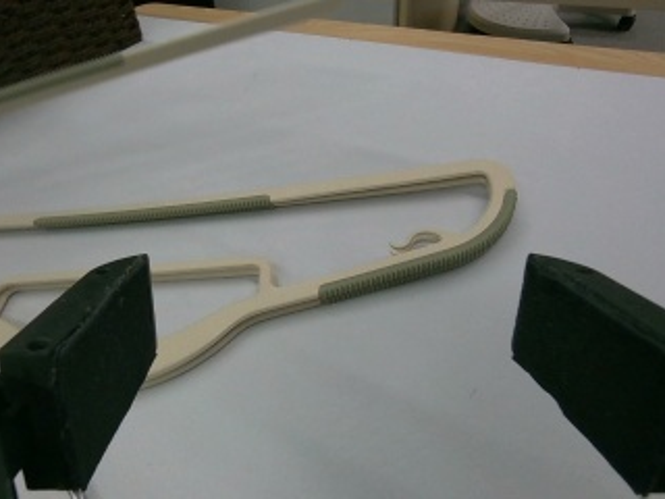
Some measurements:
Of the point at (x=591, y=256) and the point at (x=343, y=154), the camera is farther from the point at (x=343, y=154).
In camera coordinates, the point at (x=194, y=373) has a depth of 0.194m.
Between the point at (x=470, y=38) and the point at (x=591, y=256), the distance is 0.320m.
